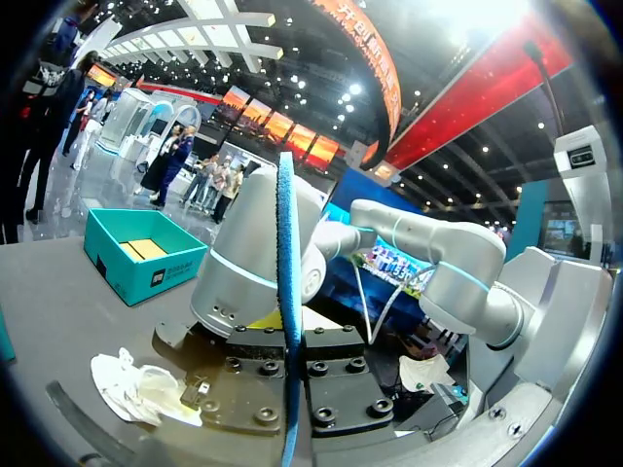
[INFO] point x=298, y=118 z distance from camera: 562cm
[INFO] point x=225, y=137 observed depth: 538cm
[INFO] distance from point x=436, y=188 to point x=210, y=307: 711cm
